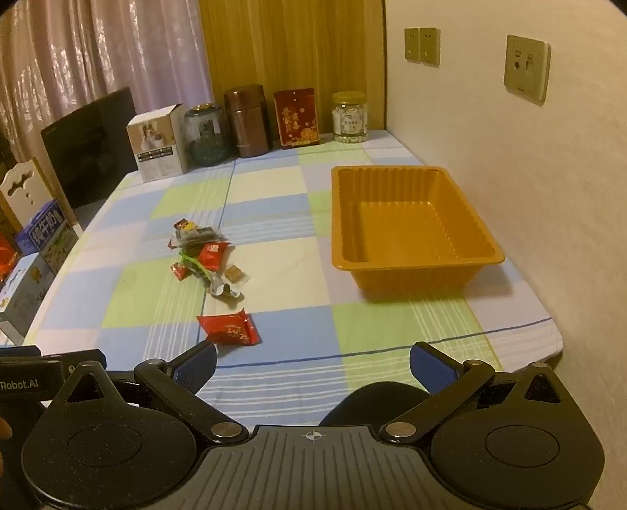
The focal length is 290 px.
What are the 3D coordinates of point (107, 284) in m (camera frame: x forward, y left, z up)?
(0.442, 0.372, -0.047)

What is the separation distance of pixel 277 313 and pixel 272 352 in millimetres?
58

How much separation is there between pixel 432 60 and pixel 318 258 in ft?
1.635

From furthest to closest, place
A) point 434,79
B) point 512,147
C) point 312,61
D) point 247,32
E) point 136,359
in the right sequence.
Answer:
point 312,61 → point 247,32 → point 434,79 → point 512,147 → point 136,359

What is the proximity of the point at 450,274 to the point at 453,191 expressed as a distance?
0.180 metres

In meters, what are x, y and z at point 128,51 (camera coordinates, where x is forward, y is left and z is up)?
(1.166, 1.053, 1.192)

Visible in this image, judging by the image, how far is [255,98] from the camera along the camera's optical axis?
701 mm

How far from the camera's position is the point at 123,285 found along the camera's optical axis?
17.20 inches

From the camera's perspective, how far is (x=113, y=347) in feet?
1.113

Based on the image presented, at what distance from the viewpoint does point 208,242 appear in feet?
1.577

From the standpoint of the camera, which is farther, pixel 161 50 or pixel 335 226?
pixel 161 50

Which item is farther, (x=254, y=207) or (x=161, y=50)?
(x=161, y=50)

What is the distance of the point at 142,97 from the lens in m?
1.361

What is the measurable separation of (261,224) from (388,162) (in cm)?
36.9

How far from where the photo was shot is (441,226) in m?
0.483

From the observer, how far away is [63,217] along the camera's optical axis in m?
0.855

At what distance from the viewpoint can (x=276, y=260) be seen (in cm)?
45.2

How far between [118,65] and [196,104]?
59.5cm

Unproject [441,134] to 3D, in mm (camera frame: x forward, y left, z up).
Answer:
(566, -276, 264)

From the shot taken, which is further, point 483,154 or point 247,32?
point 247,32

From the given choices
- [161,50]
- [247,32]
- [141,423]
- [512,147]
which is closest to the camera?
[141,423]

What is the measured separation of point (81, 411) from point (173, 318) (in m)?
0.367

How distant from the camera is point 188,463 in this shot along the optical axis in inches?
1.58
